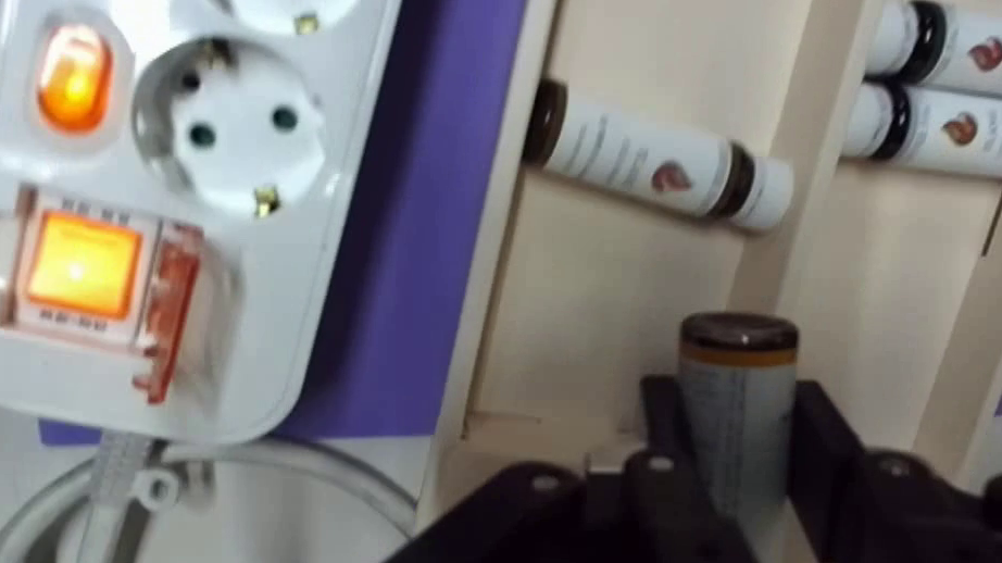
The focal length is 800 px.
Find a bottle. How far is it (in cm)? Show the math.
Pixel: (680, 169)
Edge pixels: (645, 202), (670, 127)
Apparent span = sqrt((670 - 645)^2 + (202 - 127)^2) = 79 px
Physical span: about 2.1 cm
Distance = focal length * physical span / apparent span = 800 * 2.1 / 79 = 21.3 cm
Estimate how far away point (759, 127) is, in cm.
24.5
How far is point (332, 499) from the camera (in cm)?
24.8
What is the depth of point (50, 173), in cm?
16.9
